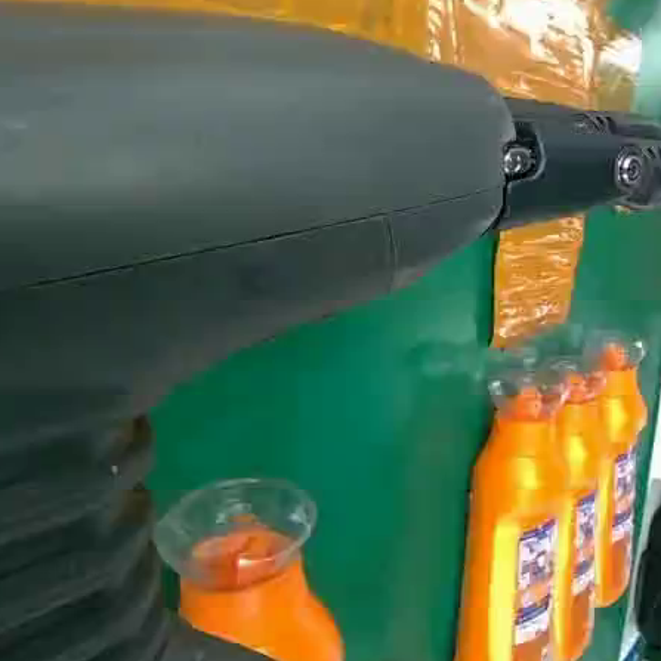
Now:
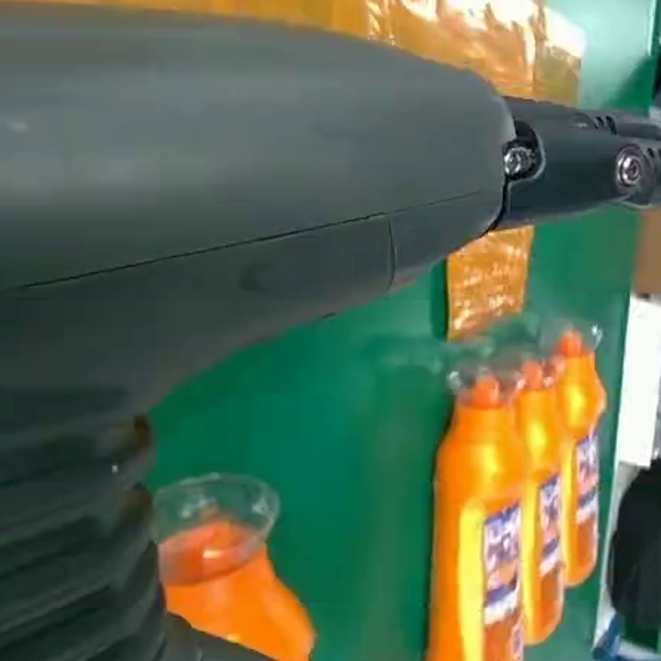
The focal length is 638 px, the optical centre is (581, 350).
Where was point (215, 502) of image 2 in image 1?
[250, 507]
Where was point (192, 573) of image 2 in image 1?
[226, 580]
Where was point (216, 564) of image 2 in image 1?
[251, 572]
